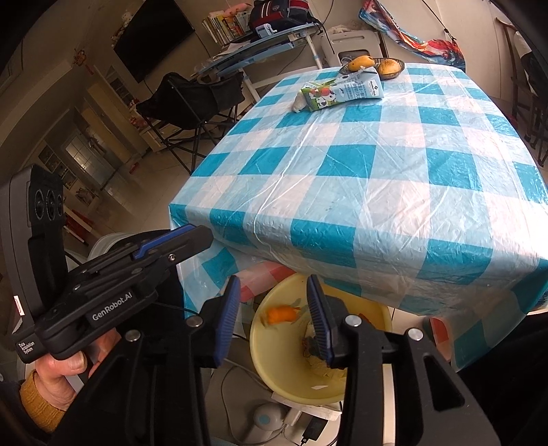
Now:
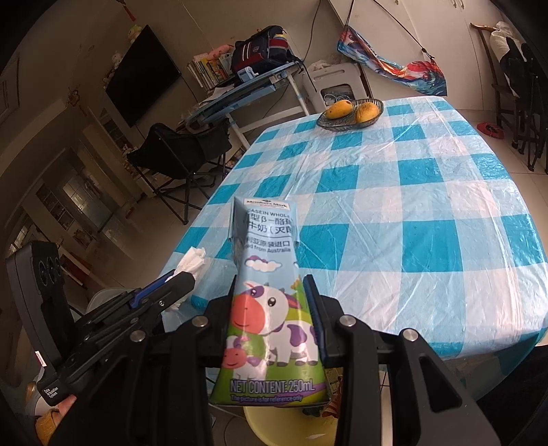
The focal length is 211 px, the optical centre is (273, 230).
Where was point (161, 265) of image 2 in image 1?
[165, 215]
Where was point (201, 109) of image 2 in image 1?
[215, 62]
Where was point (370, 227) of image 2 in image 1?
[396, 148]
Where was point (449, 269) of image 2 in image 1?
[471, 188]
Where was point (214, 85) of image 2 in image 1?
[229, 41]
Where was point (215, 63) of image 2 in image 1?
[231, 20]
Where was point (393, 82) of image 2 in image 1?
[413, 54]
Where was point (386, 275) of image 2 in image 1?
[415, 184]
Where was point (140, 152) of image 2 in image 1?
[152, 99]
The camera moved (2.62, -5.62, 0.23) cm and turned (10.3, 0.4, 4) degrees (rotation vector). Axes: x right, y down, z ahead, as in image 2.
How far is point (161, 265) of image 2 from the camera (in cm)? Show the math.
Same point in image 1: (165, 215)
Lens distortion: too large to triangulate
Depth by eye ≈ 129.8 cm
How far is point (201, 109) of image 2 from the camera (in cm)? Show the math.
Same point in image 1: (215, 62)
Lens distortion: too large to triangulate
Depth by eye ≈ 112.1 cm
